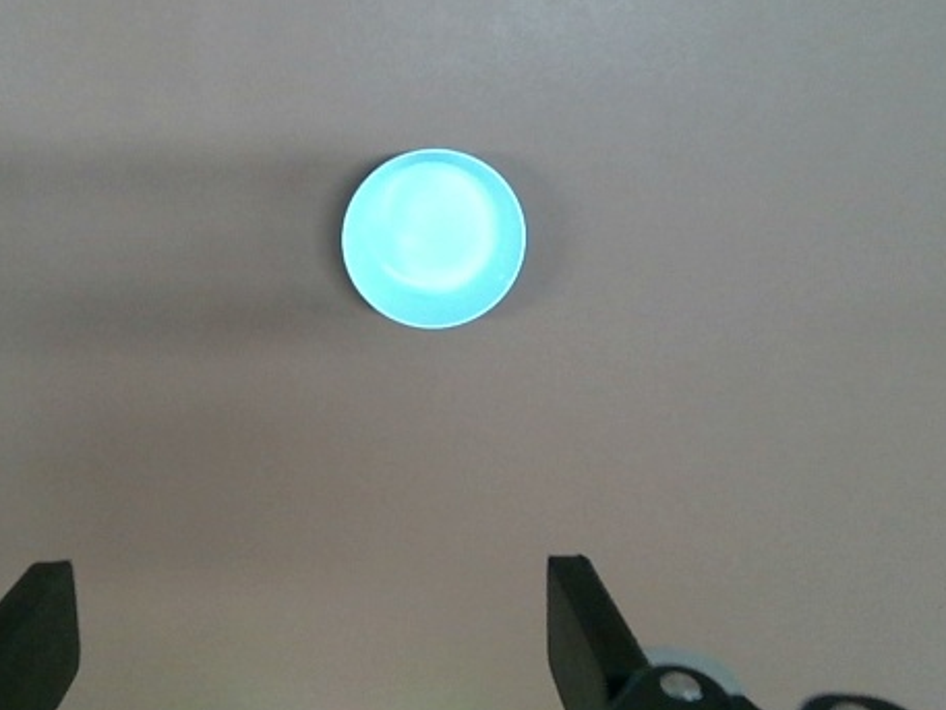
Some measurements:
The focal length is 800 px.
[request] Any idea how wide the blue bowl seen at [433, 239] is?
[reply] Roughly 12.7 cm.
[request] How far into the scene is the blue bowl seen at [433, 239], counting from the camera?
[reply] 56.6 cm from the camera.
